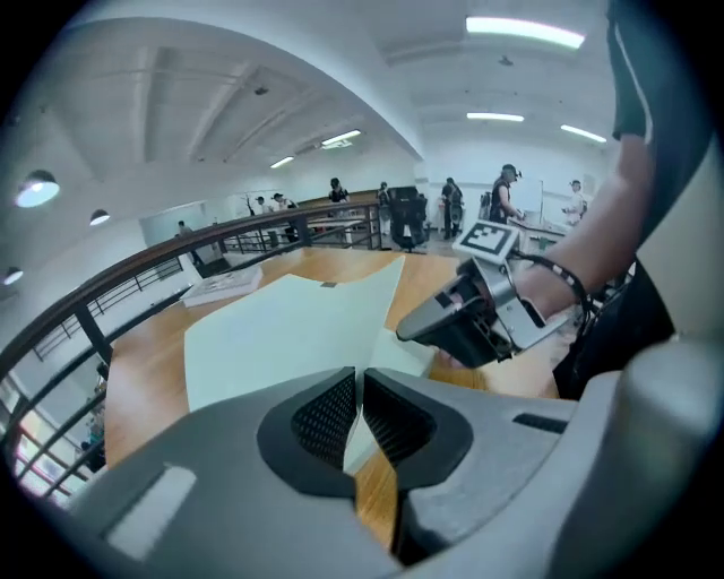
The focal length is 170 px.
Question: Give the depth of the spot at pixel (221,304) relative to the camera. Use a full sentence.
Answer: The spot at pixel (221,304) has a depth from the camera of 43.9 centimetres.

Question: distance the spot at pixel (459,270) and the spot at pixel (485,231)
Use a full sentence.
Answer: The actual distance between the spot at pixel (459,270) and the spot at pixel (485,231) is close to 6.4 centimetres.

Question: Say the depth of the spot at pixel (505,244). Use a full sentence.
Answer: The spot at pixel (505,244) has a depth from the camera of 15.1 centimetres.

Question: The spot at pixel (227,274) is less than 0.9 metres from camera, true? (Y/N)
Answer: Y

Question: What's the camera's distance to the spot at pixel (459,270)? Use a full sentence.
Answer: From the viewpoint of this photo, the spot at pixel (459,270) is 18.5 centimetres away.

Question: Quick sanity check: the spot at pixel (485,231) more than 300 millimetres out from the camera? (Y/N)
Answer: N

